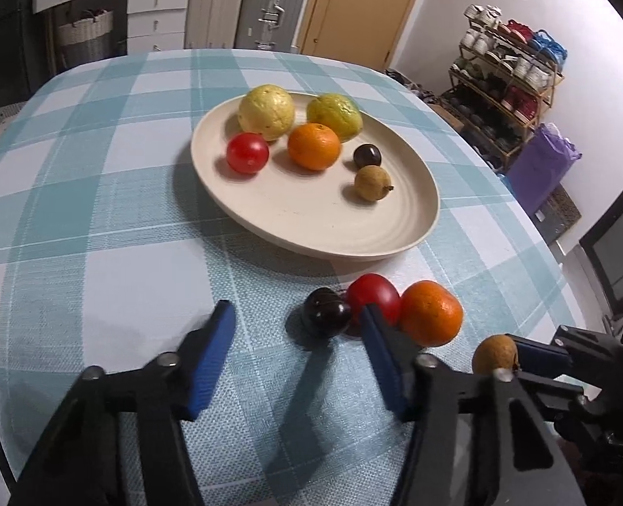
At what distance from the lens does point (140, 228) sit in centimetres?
14.3

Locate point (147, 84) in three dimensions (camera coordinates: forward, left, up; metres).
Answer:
(0.244, 0.201, 0.206)

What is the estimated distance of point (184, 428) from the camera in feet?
0.309

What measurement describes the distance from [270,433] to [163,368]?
6.7 cm

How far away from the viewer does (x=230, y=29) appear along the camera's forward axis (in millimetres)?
1117

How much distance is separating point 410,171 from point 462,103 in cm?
177.2

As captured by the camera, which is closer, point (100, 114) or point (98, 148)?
point (98, 148)

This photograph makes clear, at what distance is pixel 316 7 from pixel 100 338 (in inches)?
95.81

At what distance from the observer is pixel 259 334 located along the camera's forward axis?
13.2 centimetres

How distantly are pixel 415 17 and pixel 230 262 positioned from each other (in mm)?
2900

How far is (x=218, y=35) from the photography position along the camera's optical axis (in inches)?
44.22

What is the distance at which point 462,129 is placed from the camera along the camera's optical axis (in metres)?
1.410

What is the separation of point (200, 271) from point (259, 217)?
0.166ft

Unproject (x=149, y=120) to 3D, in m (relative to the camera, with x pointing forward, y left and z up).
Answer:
(0.204, 0.153, 0.125)

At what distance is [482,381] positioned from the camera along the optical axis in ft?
0.223

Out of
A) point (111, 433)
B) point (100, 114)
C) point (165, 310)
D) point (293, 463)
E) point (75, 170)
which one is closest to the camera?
point (111, 433)

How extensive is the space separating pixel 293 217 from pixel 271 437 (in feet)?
0.426

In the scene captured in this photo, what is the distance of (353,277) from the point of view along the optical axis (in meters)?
0.168

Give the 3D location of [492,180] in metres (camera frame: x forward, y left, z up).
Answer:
(0.335, -0.274, 0.103)

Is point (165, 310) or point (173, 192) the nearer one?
point (165, 310)

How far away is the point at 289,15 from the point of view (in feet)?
3.736

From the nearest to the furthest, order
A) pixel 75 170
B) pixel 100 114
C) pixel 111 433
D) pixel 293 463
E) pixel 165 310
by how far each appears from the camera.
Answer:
1. pixel 111 433
2. pixel 293 463
3. pixel 165 310
4. pixel 75 170
5. pixel 100 114

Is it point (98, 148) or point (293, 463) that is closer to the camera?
point (293, 463)
